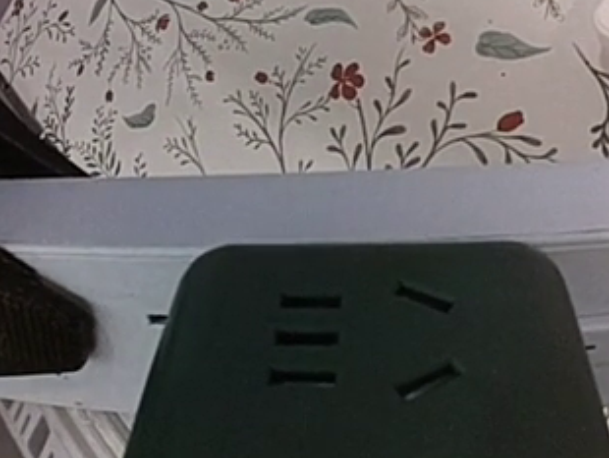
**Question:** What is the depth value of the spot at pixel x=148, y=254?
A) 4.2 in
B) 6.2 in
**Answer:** A

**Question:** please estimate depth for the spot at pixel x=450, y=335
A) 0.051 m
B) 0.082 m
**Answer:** B

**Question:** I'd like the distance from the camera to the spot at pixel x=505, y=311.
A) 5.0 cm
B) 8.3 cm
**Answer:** B

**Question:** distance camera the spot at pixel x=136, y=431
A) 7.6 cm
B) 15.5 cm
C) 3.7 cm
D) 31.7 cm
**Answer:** A

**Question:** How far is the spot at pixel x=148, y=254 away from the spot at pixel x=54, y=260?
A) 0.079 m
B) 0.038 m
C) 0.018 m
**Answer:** C

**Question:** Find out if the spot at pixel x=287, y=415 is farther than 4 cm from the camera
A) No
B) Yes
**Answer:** B

